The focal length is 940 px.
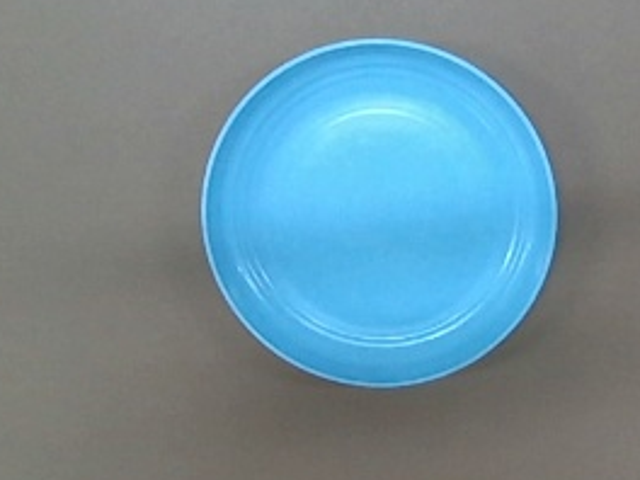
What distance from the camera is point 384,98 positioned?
52.5cm

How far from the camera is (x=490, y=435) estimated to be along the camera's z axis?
0.570m

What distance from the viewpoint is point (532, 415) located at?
1.852 feet

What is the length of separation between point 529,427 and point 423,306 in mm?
104

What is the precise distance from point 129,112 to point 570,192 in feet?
0.839

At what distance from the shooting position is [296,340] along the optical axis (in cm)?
55.0

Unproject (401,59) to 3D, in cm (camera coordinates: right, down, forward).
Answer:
(4.5, -9.8, 51.2)

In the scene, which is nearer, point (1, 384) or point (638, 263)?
point (638, 263)

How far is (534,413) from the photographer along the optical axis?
56.4 cm

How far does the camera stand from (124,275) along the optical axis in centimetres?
56.9

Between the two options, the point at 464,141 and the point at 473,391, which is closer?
the point at 464,141

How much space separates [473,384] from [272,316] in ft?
0.421

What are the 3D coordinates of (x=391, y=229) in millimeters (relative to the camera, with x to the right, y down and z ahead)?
(42, -6, 542)

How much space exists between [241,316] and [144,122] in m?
0.123

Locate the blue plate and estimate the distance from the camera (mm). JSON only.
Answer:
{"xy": [379, 212], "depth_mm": 540}

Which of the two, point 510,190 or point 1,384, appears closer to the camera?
point 510,190

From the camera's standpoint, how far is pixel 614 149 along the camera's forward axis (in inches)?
20.71

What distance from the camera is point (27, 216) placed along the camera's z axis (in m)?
0.567
